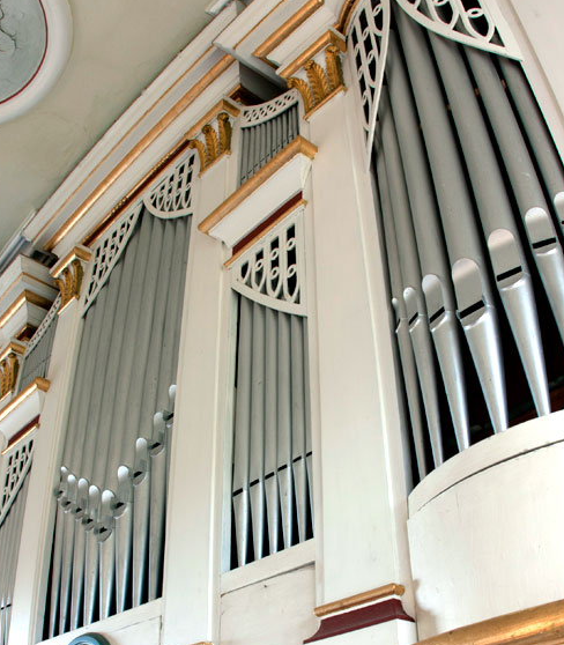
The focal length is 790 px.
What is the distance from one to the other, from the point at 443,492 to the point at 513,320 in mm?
539

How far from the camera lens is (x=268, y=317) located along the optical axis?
355cm

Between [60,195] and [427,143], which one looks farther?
[60,195]

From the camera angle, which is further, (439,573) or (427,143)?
(427,143)

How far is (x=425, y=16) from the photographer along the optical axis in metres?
3.38

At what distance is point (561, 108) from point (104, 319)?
310 centimetres

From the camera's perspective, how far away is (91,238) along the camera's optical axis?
18.4ft

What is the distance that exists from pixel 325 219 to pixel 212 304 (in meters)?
0.77

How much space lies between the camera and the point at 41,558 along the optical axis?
4.30 metres

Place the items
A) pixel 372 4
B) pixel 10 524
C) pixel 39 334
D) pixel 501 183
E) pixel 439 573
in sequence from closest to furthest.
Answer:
1. pixel 439 573
2. pixel 501 183
3. pixel 372 4
4. pixel 10 524
5. pixel 39 334

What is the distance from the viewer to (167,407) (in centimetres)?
388

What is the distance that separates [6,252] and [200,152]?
2.61 metres

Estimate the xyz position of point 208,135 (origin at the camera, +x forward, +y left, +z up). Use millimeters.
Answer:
(4675, 435, 1107)

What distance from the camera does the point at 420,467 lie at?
2511 mm

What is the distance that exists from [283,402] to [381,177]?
101cm

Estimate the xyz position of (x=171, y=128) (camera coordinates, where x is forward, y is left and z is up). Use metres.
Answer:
(5.11, 0.72, 1.26)

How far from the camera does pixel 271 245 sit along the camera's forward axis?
3.78 m

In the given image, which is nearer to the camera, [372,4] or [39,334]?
[372,4]

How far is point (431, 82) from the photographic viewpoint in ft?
10.5

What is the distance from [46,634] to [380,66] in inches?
127

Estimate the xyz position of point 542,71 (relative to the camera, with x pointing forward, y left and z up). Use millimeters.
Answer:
(2813, -928, 895)

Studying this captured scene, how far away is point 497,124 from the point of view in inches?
111

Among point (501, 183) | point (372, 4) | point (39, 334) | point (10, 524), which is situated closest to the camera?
point (501, 183)
